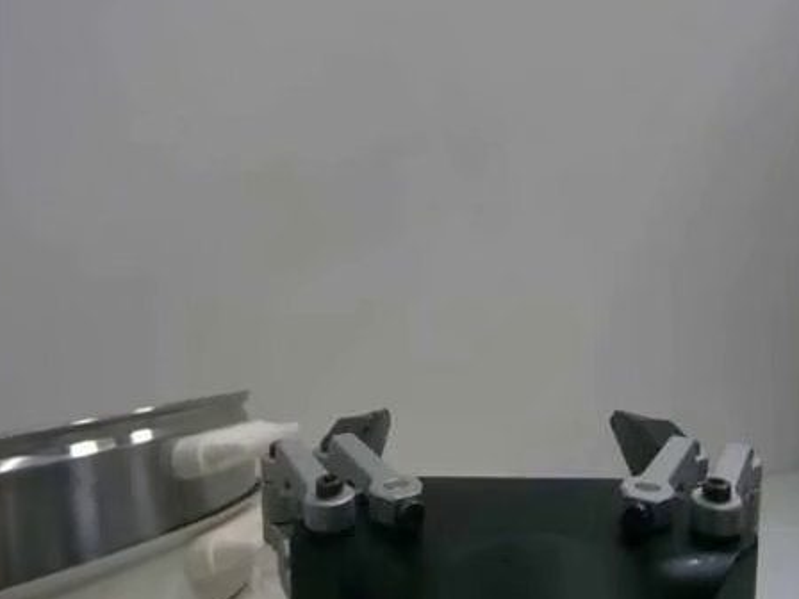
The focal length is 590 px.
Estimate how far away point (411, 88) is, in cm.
74.8
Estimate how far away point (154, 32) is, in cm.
74.7
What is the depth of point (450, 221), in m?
0.731
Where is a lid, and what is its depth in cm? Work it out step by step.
Location: (24, 503)
Opposite edges: (58, 426), (85, 562)
Size in the image = sqrt((85 - 58)**2 + (562 - 426)**2) = 139 px
Physical size ~ 6.9 cm
Distance = focal length * physical size / size in the image = 590 * 6.9 / 139 = 29.3 cm
